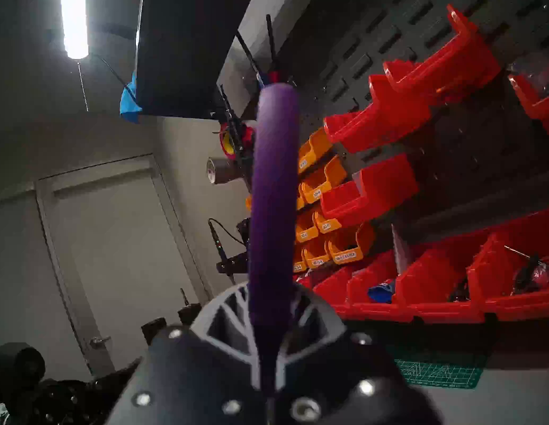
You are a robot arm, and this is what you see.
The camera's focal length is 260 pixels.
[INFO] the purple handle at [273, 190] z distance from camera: 73 millimeters
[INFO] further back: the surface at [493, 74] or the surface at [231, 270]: the surface at [231, 270]
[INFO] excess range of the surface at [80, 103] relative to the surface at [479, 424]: 1856 millimeters
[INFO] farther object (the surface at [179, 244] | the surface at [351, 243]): the surface at [179, 244]
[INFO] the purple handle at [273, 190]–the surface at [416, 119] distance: 389 millimeters
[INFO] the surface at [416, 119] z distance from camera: 369 millimeters
